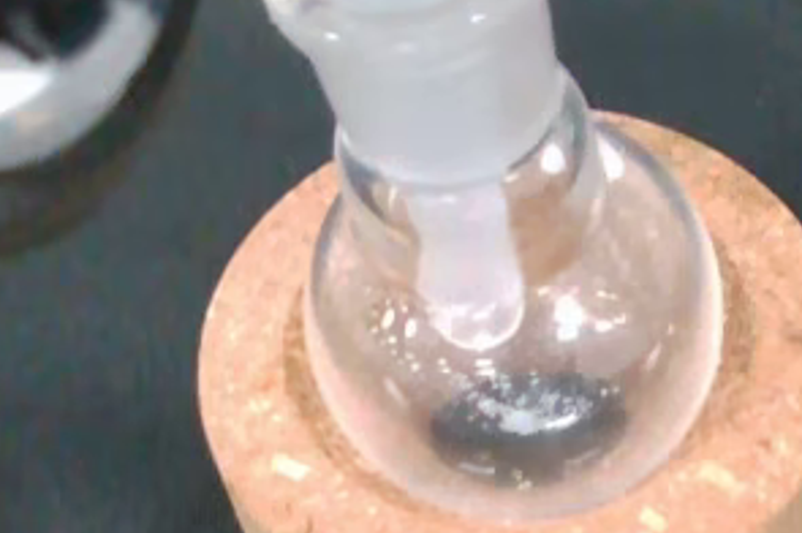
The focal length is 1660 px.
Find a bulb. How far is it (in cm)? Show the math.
Location: (512, 300)
Endpoints: (313, 260), (671, 177)
Size in the image = √((671 − 313)² + (260 − 177)²) = 367 px
True size ≈ 4.4 cm
Distance = focal length × true size ÷ size in the image = 1660 × 4.4 ÷ 367 = 19.9 cm
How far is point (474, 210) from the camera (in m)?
0.18
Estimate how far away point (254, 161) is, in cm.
26.5
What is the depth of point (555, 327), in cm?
19.2
